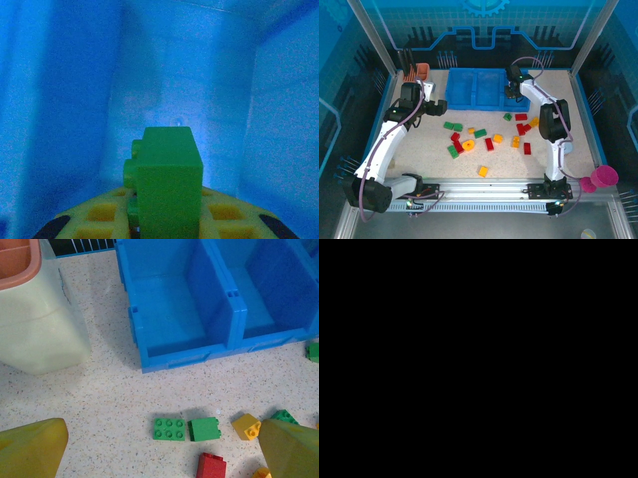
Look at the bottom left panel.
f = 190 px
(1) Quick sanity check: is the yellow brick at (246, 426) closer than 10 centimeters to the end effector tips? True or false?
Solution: false
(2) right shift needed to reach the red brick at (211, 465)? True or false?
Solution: true
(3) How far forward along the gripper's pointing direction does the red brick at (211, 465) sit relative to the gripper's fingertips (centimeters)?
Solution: 10.6 centimeters
